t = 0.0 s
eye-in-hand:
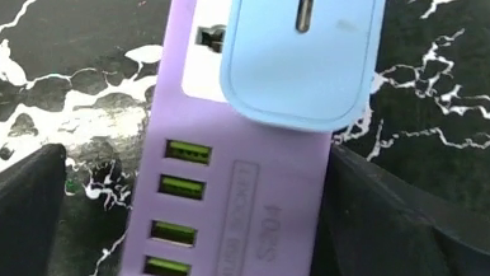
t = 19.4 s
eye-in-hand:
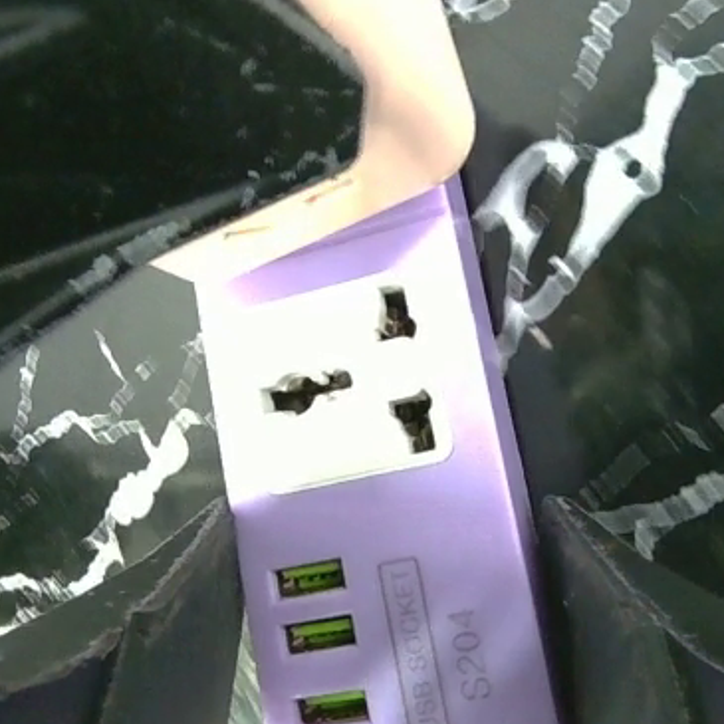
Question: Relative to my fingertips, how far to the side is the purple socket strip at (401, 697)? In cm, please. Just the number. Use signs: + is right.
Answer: +0.1

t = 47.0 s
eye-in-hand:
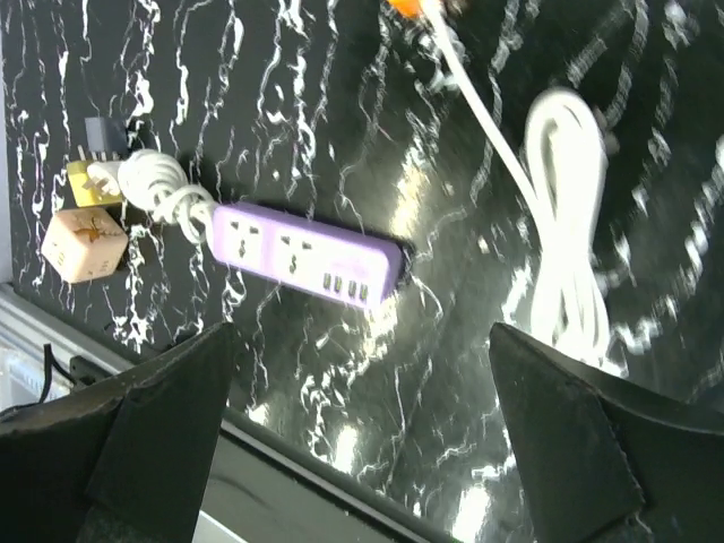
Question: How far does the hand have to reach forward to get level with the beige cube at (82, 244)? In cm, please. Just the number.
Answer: 23.1

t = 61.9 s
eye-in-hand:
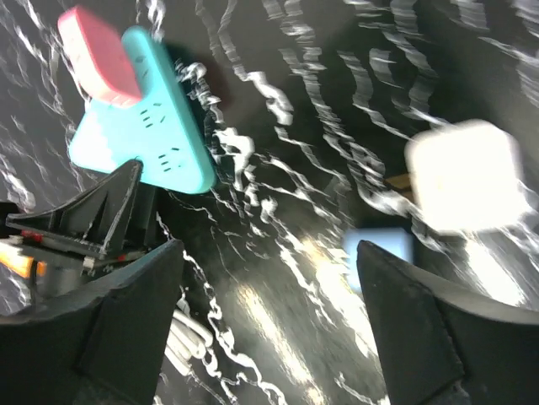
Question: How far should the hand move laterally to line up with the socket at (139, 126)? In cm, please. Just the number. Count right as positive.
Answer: -11.6

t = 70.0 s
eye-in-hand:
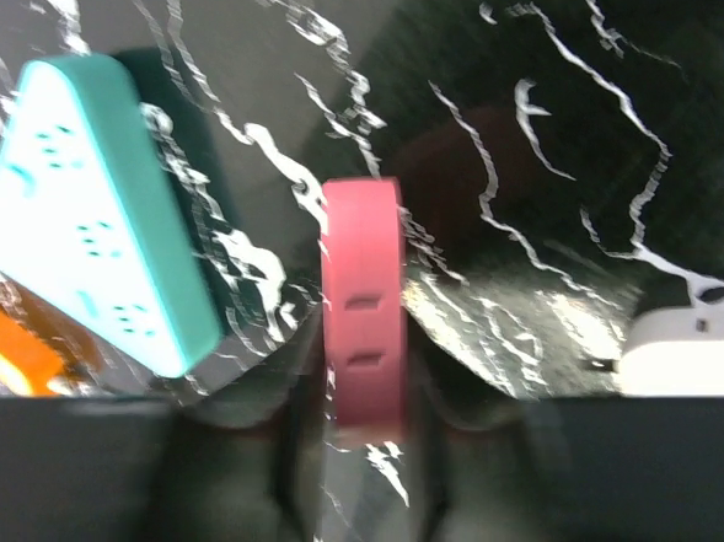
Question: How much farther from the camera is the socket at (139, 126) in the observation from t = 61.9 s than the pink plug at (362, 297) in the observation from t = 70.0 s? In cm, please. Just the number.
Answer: 18.4

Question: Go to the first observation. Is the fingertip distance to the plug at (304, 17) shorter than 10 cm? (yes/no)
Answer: yes

